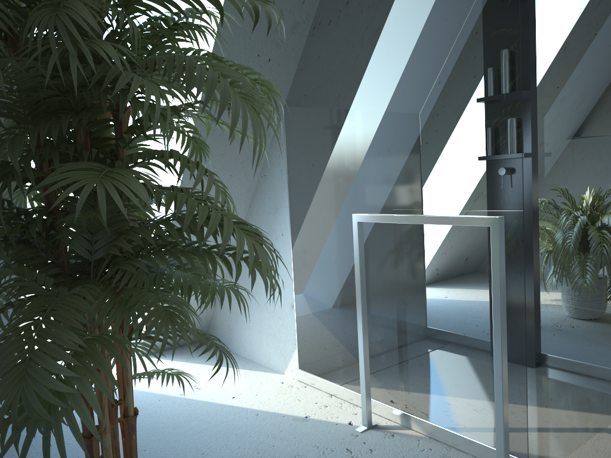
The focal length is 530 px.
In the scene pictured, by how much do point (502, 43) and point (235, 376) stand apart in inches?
79.3

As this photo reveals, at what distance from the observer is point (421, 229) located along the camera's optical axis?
1.95 m

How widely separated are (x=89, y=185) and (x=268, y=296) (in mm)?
2073

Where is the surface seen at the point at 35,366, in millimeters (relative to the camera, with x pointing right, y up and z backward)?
(-393, -200, -771)

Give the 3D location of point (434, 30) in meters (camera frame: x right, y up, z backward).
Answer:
(0.44, 0.68, -1.82)

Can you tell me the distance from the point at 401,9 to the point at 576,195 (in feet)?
4.12

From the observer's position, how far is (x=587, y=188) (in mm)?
2443

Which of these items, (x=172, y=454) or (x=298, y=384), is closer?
(x=172, y=454)

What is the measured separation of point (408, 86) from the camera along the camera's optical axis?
194cm

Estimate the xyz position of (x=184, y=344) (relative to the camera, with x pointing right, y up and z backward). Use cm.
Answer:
(-77, -74, -338)

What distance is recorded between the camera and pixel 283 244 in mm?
2660

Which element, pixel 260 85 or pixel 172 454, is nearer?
pixel 260 85

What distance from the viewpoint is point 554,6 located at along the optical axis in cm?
248

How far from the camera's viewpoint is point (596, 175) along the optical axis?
7.89 ft

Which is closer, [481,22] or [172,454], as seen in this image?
[481,22]

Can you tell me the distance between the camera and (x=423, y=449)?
1.93 metres

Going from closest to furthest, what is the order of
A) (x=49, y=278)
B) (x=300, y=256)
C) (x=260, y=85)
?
1. (x=49, y=278)
2. (x=260, y=85)
3. (x=300, y=256)

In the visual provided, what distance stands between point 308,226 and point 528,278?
1147mm

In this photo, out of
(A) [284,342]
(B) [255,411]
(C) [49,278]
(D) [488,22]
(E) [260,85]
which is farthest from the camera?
(A) [284,342]

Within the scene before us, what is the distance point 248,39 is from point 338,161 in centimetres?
63

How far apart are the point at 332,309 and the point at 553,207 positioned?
3.92 ft

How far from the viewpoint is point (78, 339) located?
84 cm

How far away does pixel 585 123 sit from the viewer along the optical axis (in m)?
2.42
